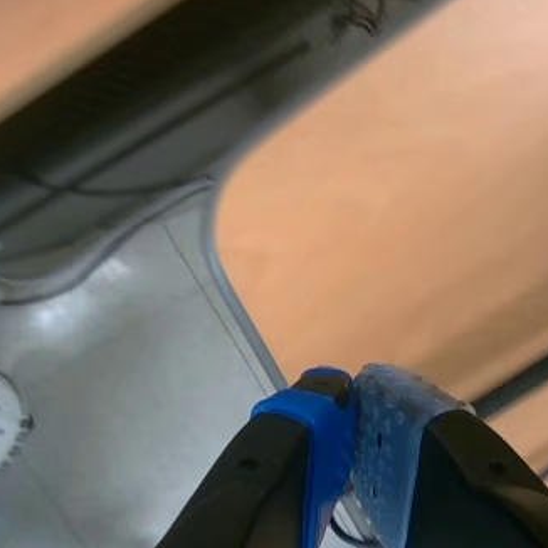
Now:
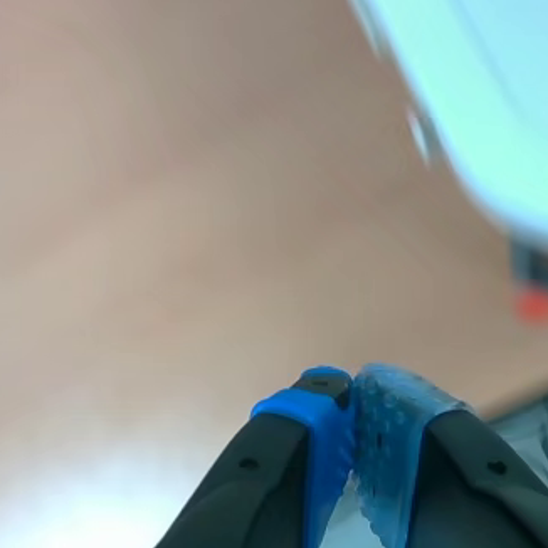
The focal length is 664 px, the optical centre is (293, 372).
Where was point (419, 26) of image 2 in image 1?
out of view
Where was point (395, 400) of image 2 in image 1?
on the gripper
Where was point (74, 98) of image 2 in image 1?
out of view
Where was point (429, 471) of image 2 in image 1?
on the gripper
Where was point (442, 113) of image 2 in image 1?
out of view
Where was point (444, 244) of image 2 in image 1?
out of view
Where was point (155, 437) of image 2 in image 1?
out of view
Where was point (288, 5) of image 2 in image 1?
out of view
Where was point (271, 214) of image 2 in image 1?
out of view
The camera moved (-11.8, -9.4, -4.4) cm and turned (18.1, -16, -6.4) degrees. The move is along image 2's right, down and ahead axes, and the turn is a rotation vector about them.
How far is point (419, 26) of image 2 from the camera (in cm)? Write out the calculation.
Match in image 1: out of view, so can't triangulate
Estimated depth ≈ 21.7 cm
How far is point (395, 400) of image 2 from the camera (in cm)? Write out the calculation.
Match in image 1: it moves with the camera, so can't triangulate
Estimated depth ≈ 11.3 cm
